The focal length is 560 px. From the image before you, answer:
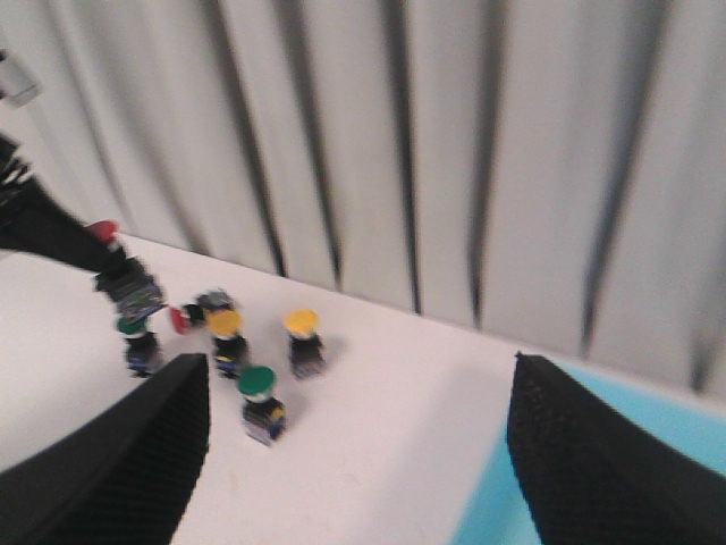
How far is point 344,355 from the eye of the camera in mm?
693

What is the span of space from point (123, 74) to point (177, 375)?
786 mm

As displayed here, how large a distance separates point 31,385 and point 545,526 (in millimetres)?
731

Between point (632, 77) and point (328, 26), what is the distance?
288 mm

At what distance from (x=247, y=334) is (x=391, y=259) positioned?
0.214 metres

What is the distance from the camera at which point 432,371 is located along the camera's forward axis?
66.5 cm

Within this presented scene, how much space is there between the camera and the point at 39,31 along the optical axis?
0.777 metres

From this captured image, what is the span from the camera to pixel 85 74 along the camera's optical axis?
760 millimetres

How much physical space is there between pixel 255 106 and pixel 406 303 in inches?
12.63

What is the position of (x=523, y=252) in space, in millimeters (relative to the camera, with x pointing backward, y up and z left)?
(-610, 7, -179)

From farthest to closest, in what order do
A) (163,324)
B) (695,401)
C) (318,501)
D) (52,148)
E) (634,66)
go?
(52,148)
(163,324)
(695,401)
(318,501)
(634,66)

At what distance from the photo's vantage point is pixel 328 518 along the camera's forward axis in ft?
1.700

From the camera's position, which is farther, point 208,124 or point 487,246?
point 208,124

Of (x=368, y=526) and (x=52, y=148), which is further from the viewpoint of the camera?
(x=52, y=148)

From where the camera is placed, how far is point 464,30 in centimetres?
51.8

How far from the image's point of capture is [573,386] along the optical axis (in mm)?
99

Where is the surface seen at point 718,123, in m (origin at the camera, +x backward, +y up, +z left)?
(-0.464, 0.112, -0.296)

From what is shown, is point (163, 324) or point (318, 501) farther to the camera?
point (163, 324)

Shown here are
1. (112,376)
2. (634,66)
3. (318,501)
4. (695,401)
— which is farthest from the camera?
(112,376)

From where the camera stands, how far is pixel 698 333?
59.7cm

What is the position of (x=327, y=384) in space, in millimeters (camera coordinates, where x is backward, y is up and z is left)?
(-655, -146, 38)

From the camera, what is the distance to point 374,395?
637 mm

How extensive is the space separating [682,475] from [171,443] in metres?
0.076
